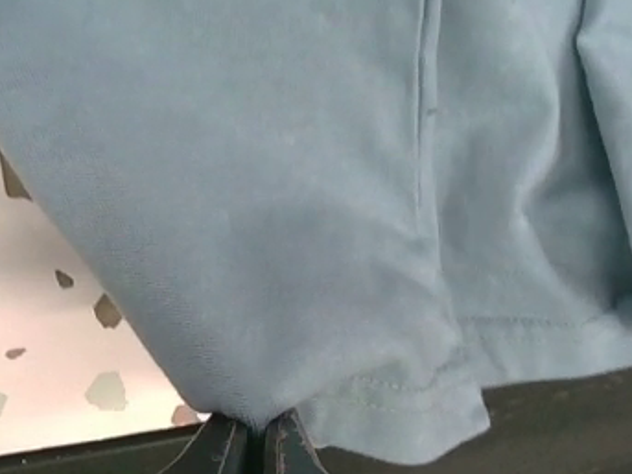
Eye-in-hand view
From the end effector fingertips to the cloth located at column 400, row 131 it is 9.2 cm.
